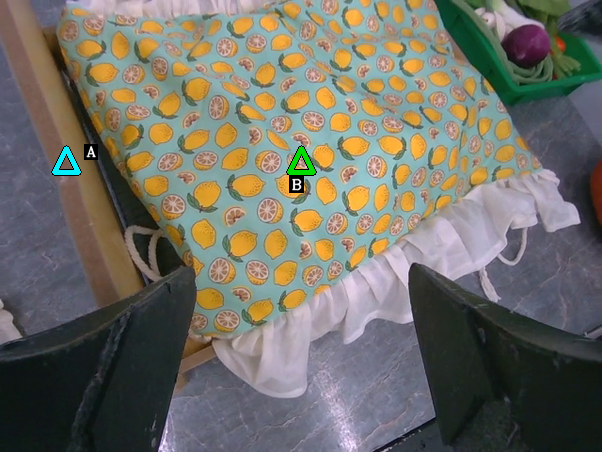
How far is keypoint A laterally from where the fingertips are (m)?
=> left by 0.112
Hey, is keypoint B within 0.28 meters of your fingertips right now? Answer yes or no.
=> yes
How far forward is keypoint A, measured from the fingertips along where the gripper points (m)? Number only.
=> 0.056
